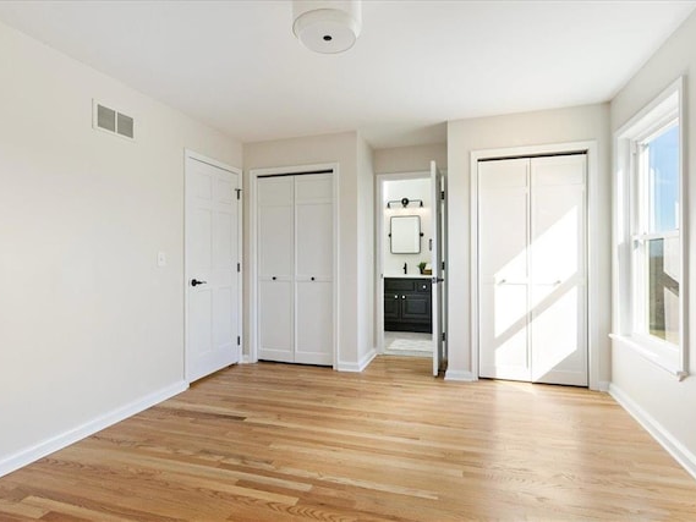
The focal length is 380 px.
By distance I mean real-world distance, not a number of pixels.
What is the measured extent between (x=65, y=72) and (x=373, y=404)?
318 centimetres

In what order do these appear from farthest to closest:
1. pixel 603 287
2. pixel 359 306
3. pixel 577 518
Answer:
pixel 359 306, pixel 603 287, pixel 577 518

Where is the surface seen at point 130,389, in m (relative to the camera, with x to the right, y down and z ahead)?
(-1.67, 0.99, 2.97)

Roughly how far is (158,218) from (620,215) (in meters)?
3.82

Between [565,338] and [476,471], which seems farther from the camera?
[565,338]

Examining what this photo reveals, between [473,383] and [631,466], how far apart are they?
153cm

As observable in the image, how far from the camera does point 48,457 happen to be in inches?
91.1

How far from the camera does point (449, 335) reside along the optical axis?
12.2 feet

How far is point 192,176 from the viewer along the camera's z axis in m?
3.67

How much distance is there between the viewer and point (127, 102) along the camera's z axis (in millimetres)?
2979

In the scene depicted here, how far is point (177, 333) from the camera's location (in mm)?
3475

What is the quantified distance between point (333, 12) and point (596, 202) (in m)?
2.75

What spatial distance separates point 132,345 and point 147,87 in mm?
2008

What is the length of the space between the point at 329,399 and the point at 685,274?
256 cm

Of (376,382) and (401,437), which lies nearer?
(401,437)

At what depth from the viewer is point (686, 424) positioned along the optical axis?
2104 millimetres

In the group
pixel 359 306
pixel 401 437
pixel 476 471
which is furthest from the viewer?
pixel 359 306

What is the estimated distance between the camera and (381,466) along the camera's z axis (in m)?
2.13

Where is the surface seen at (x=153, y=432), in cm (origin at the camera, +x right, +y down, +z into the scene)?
(-132, 117, 264)

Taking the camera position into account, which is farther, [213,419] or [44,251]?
[213,419]

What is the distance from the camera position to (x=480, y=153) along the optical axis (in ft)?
11.9

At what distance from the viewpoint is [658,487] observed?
1.90m

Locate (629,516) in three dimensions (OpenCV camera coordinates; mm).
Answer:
(1254, 1139, 1677)
